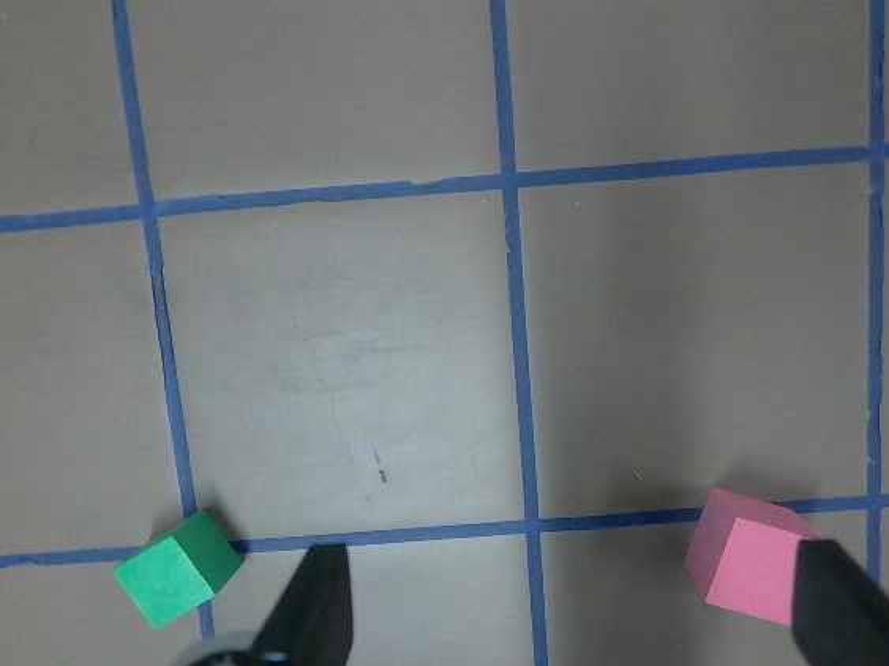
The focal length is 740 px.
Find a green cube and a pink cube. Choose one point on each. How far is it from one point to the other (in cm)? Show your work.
Green cube: pixel (191, 561), depth ≈ 47.1 cm
Pink cube: pixel (742, 553), depth ≈ 45.6 cm
Gap in the image plane ≈ 34.7 cm
Depth gap = 47.1 - 45.6 = 1.5 cm
Distance = √(gap in the image plane² + depth gap²) = √(34.7² + 1.5²) = 34.7 cm
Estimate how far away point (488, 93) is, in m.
0.471
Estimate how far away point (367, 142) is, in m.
0.476
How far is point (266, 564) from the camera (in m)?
0.523
